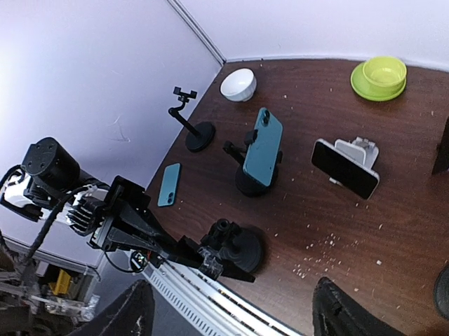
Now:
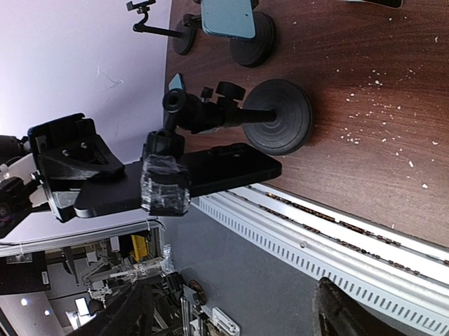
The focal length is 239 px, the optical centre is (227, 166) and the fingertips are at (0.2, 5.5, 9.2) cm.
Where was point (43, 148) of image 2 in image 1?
[119, 195]
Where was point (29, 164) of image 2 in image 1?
[101, 195]
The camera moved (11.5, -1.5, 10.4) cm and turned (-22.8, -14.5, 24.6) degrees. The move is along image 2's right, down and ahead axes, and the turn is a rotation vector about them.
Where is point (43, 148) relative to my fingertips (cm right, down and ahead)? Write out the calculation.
Same point in image 1: (119, 195)
Lens distortion: too large to triangulate
Estimated depth ≈ 17.6 cm
Right of the camera ≈ -17.3 cm
Down from the camera ≈ -1.6 cm
Offset = (right, down, depth) - fingertips = (-17.3, -1.6, 17.6) - (0.2, 5.5, 9.2) = (-17.5, -7.1, 8.4) cm
Between the fingers? no
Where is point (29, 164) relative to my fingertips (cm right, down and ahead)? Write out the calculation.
Same point in image 1: (101, 195)
Lens distortion: too large to triangulate
Estimated depth ≈ 17.7 cm
Right of the camera ≈ -19.4 cm
Down from the camera ≈ -0.1 cm
Offset = (right, down, depth) - fingertips = (-19.4, -0.1, 17.7) - (0.2, 5.5, 9.2) = (-19.6, -5.6, 8.5) cm
Between the fingers? no
